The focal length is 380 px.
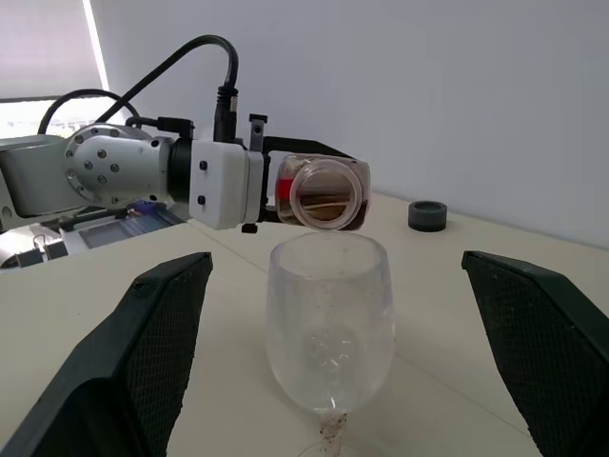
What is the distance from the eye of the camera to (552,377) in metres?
0.068

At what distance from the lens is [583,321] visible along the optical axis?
6.4 centimetres

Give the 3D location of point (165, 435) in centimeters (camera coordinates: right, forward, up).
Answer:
(-2.5, 7.0, -3.8)

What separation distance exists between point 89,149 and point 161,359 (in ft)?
0.713

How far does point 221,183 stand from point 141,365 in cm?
15.0

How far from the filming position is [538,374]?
0.236ft

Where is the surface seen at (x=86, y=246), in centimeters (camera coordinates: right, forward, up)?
(-50.6, 87.9, -3.6)

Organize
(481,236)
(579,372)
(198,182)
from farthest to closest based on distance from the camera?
(481,236)
(198,182)
(579,372)

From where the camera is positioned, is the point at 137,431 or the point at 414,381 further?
the point at 414,381

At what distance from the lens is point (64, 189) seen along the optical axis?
0.251m

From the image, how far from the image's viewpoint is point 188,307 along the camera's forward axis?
0.276ft

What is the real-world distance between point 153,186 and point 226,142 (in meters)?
0.069

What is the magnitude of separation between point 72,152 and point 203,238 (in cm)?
43.7

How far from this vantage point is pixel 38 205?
25.0cm

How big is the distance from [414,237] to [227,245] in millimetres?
310

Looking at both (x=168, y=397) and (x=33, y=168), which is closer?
(x=168, y=397)

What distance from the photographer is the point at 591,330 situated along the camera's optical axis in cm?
6.2

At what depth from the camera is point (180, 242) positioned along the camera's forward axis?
0.663 m

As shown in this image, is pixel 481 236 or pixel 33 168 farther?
pixel 481 236

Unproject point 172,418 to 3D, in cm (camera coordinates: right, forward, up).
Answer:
(-2.5, 7.4, -3.7)

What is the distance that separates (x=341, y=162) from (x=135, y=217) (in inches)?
35.81

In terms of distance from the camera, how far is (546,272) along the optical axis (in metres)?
0.077

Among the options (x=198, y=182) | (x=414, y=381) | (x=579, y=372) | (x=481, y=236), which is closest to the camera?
(x=579, y=372)
